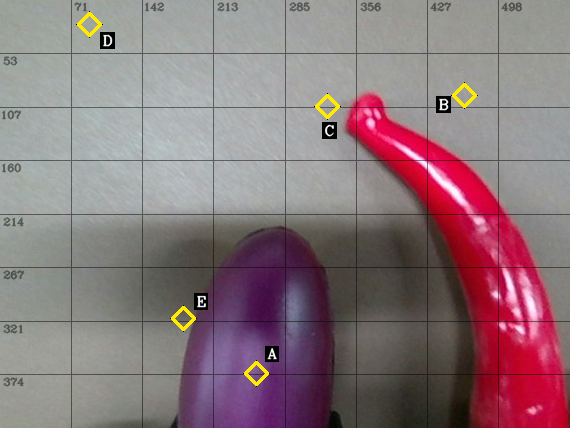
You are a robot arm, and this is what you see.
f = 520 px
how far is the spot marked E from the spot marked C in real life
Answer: I get 7.6 cm.
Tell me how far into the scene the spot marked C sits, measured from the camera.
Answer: 15.6 cm.
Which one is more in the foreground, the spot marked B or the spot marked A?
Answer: Should be the spot marked A.
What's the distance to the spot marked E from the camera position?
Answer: 15.4 cm from the camera.
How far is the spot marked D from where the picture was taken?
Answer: Roughly 15.1 cm from the viewpoint.
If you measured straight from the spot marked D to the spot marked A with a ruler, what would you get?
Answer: Straight line: 10.8 cm.
